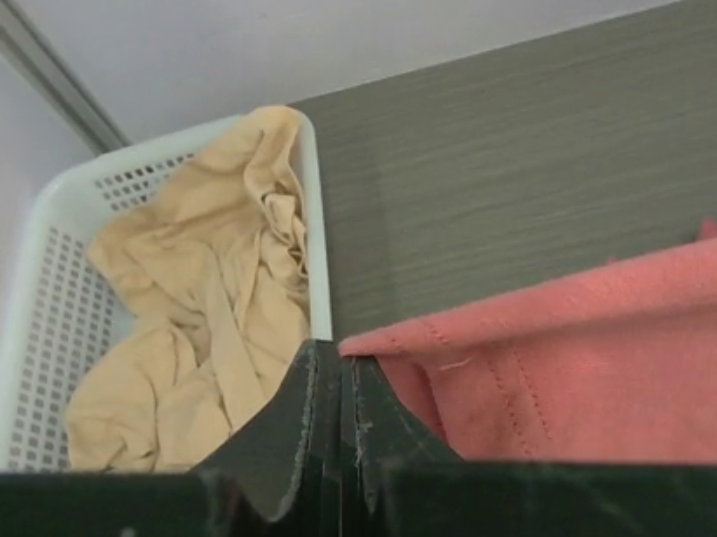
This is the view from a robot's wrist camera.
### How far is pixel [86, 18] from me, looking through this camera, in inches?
24

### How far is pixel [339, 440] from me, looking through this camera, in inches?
4

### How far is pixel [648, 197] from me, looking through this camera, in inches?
22

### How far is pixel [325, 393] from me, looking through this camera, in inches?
4

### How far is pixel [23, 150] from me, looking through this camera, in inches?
24

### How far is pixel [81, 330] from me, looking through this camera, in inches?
23

